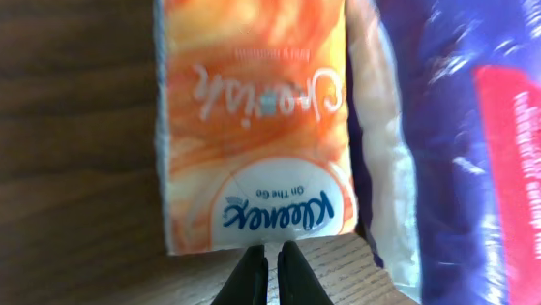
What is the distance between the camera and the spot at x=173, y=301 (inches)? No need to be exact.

4

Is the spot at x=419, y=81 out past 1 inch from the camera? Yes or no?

Yes

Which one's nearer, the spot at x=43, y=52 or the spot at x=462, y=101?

spot at x=462, y=101

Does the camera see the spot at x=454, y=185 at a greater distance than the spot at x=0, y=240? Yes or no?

No

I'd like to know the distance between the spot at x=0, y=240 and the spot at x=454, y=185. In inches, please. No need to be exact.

5

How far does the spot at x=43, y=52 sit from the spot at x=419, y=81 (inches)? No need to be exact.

4

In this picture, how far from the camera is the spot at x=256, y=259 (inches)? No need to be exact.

3

